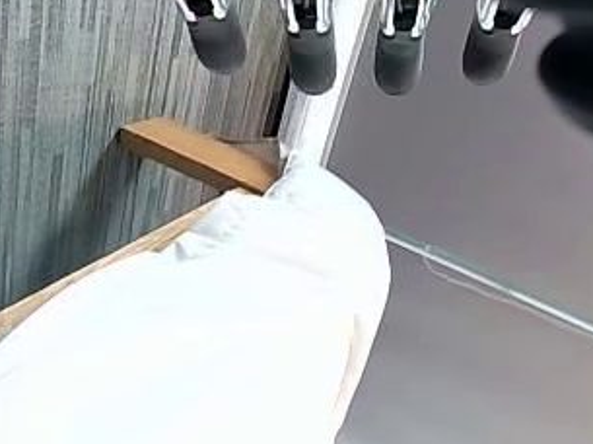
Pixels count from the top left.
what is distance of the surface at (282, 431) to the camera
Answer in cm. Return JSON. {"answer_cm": 59.0}
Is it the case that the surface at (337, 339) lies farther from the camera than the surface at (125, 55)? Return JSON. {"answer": false}
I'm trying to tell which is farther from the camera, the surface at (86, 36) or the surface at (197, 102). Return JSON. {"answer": "surface at (197, 102)"}
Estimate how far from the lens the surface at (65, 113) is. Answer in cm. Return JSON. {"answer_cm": 94.2}
